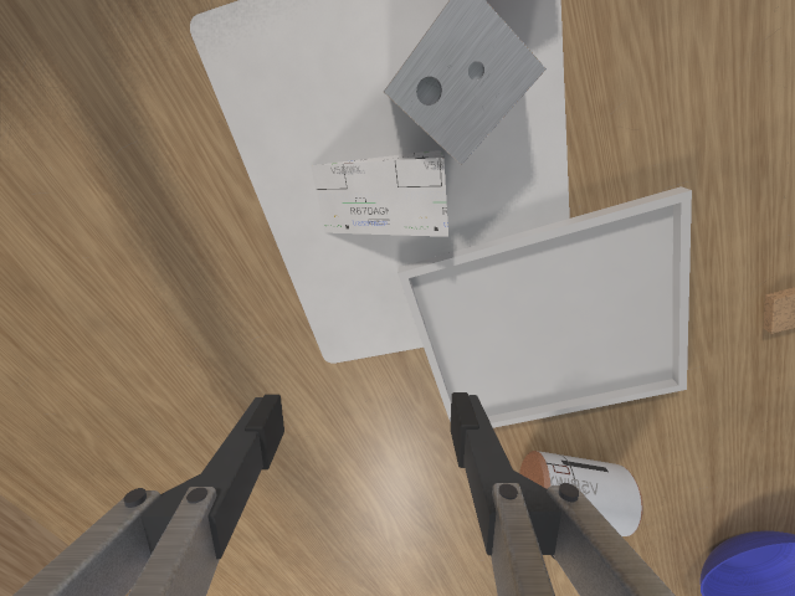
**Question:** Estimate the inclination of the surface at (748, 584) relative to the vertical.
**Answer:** 50°

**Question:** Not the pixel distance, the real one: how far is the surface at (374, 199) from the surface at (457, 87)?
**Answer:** 10.3 centimetres

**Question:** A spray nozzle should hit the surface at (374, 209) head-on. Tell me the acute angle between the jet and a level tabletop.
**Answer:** 67°

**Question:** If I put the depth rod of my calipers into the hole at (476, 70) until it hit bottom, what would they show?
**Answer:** 0.6 centimetres

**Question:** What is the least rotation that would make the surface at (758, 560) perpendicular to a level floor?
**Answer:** 89°

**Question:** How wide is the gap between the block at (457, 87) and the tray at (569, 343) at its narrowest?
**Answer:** 8.1 centimetres

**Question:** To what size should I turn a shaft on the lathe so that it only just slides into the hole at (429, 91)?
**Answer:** 1.6 centimetres

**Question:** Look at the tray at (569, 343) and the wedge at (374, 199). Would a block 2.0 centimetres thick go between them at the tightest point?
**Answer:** Yep

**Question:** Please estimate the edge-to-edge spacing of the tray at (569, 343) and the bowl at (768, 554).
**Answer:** 26.9 centimetres

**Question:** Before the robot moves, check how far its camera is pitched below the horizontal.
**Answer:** 62°

